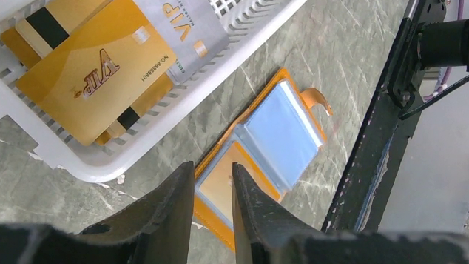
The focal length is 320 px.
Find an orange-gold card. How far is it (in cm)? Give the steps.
Pixel: (98, 70)
Edges: (50, 115), (153, 26)
Apparent span = √((153 - 50)² + (115 - 26)²) = 136 px
True span ≈ 8.5 cm
Depth = focal length × true span / apparent span = 320 × 8.5 / 136 = 20.0 cm
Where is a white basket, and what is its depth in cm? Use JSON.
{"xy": [255, 1], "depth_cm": 28.0}
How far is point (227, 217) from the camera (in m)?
0.283
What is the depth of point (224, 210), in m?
0.280
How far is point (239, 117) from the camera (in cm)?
28.8
